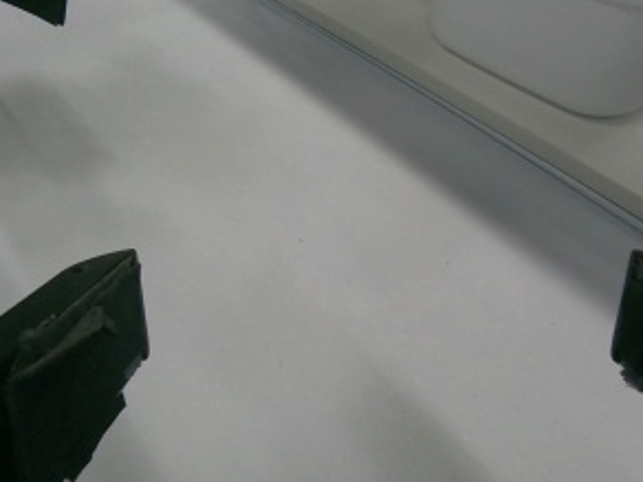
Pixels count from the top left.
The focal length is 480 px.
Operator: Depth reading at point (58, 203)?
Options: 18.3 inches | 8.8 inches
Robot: 8.8 inches
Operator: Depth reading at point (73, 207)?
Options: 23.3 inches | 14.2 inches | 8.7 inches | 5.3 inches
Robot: 8.7 inches
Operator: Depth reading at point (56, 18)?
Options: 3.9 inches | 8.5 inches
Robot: 8.5 inches
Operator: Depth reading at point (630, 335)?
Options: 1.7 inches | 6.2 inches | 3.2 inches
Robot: 3.2 inches
